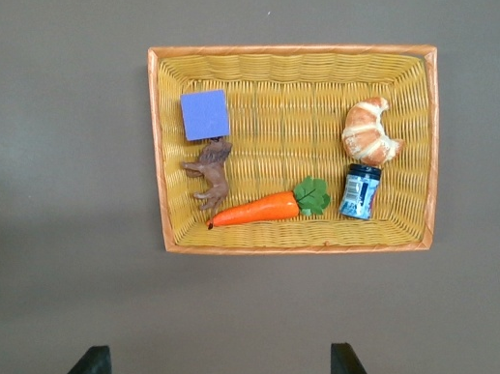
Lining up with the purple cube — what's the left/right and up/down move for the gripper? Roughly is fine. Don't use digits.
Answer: Four centimetres to the left, then sixteen centimetres up
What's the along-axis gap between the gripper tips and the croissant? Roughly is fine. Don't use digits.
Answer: Thirty-eight centimetres
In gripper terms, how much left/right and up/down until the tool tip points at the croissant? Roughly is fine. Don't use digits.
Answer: Eighteen centimetres to the right, then twelve centimetres up
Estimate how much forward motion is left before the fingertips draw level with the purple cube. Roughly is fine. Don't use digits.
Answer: Thirty-six centimetres
